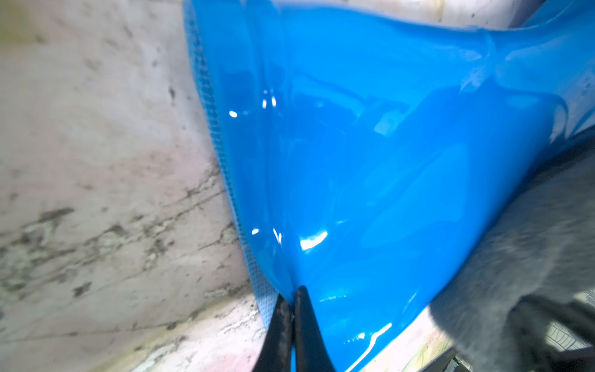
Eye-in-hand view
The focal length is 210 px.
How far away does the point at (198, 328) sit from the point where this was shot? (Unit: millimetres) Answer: I'd estimate 89 mm.
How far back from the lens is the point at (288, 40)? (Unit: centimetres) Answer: Roughly 6.1 cm from the viewpoint.
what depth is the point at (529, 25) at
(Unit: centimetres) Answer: 12.5 cm.
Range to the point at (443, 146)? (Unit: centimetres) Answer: Looks like 10.3 cm.
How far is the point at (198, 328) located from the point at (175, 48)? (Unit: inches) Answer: Best guess: 3.9 in.
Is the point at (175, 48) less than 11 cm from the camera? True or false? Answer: True.
